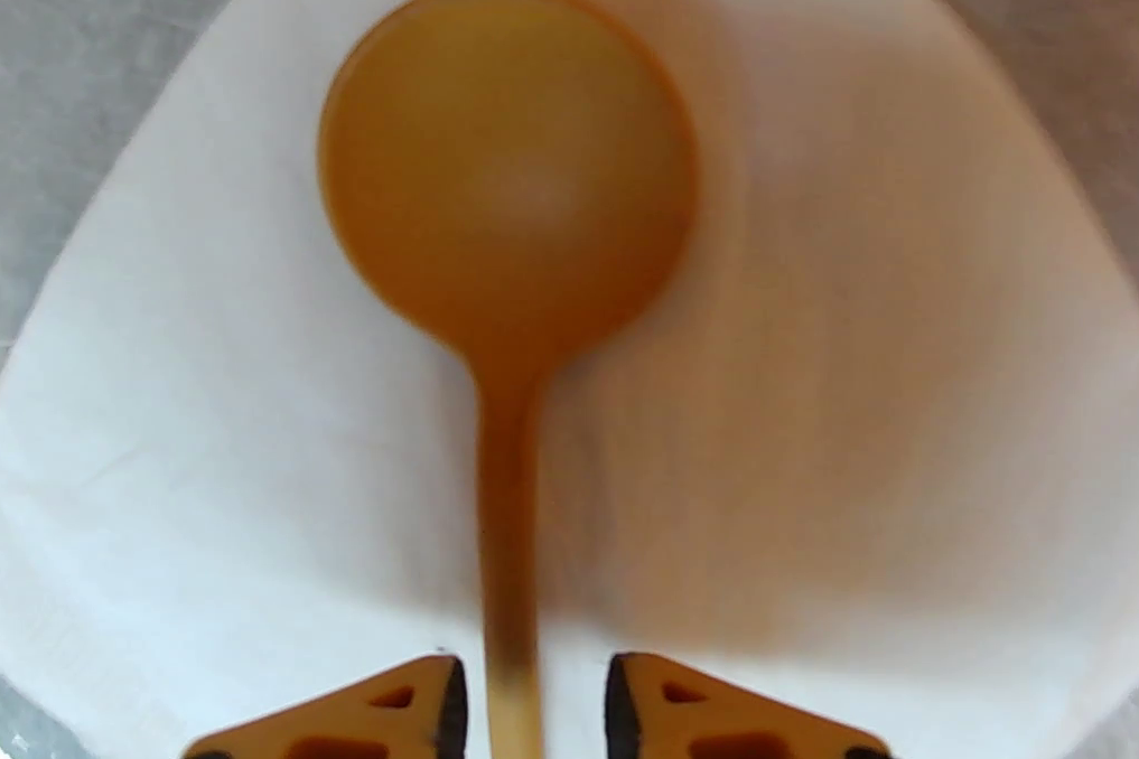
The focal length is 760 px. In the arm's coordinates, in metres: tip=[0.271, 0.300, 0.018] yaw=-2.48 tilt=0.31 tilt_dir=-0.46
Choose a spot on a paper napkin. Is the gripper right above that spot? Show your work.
Paper napkin: at (187, 401)
Spot straight below the gripper: (543, 628)
Offset right in the image ≈ -0.055 m
Offset up in the image ≈ 0.029 m
Image right, in the arm's axes = (cos(yaw), sin(yaw)) = (cos(-2.48), sin(-2.48)) = (-0.789, -0.614)
Image up, in the arm's axes = (-sin(yaw), cos(yaw)) = (0.614, -0.789)
Move = offset right * image right + offset up * image up = -0.055 * (-0.789, -0.614) + 0.029 * (0.614, -0.789) = (0.061, 0.011) m
Target = tip + move = (0.271, 0.300) + (0.061, 0.011) = (0.332, 0.311) m
Length of the move = sqrt(0.061^2 + 0.011^2) = 0.062 m
Lined up (within 0.02 m)? 0.062 >= 0.02, so no
